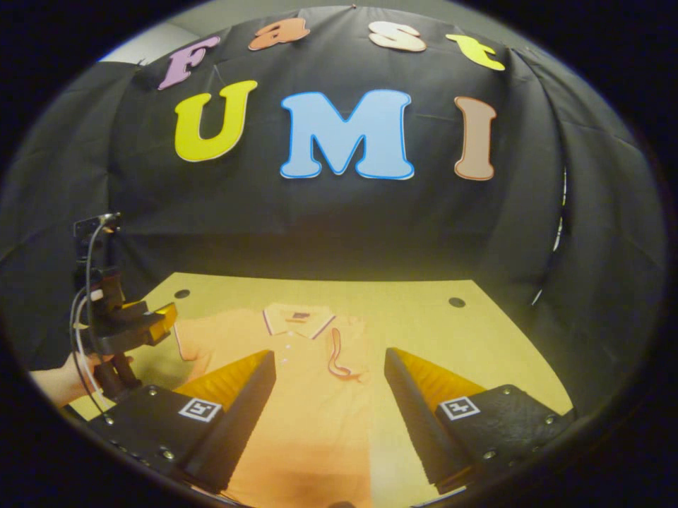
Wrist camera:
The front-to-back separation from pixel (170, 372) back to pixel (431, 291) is 357 mm.
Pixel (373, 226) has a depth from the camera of 615 mm.
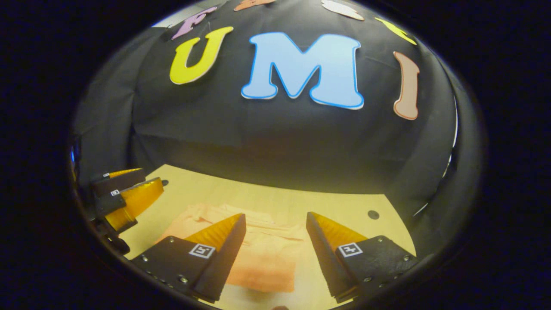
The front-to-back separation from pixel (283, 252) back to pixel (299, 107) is 94 mm.
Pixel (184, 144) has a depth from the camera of 465 mm.
